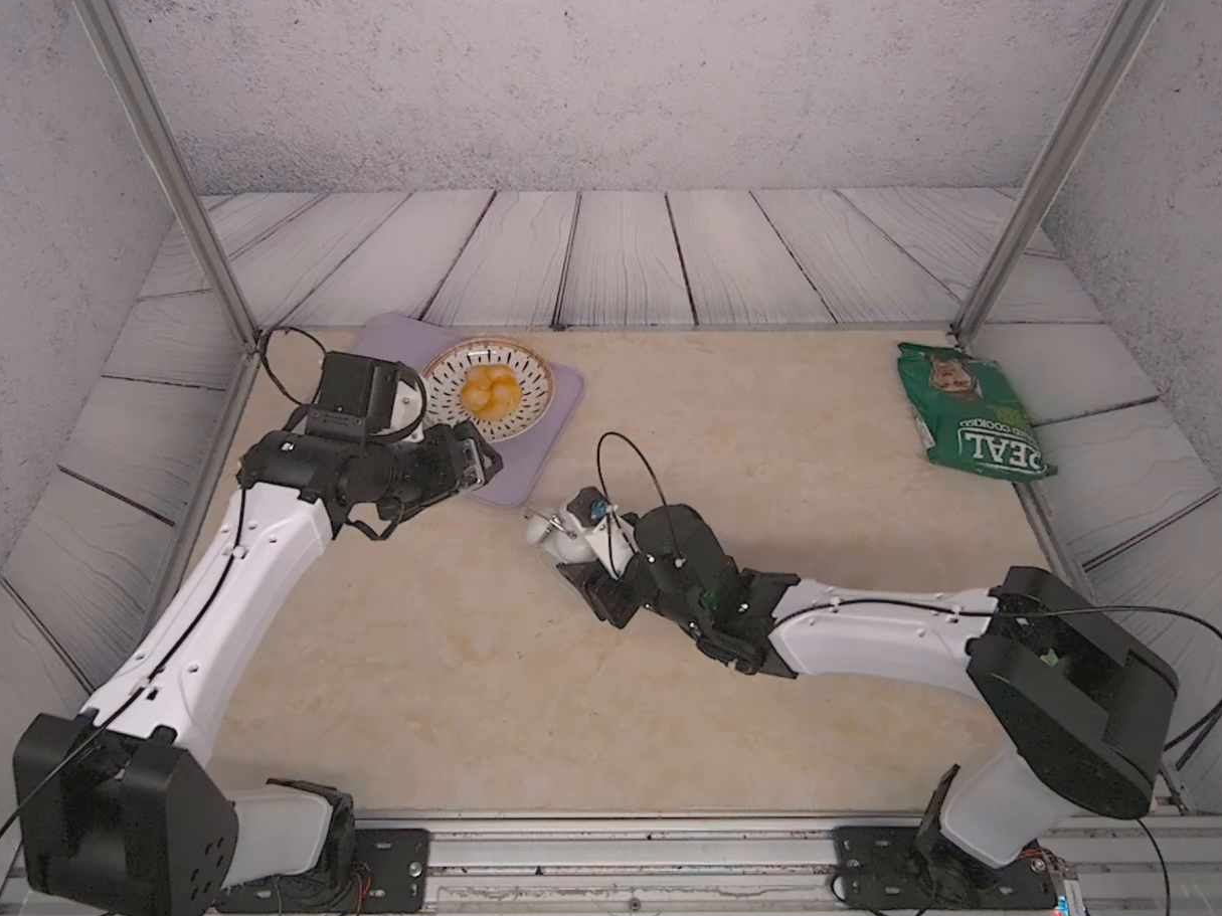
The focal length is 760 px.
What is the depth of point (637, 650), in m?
0.899
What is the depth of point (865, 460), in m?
1.068
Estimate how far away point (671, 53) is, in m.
0.931
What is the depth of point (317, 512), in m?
0.532
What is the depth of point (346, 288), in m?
1.207
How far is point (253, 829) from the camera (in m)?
0.536
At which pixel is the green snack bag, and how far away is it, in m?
(973, 417), 1.060 m
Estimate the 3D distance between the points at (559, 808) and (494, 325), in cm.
73.4
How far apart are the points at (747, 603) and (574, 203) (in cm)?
64.3
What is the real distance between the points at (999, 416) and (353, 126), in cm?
97.1
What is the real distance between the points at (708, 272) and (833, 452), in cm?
33.1
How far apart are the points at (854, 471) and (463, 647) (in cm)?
58.3
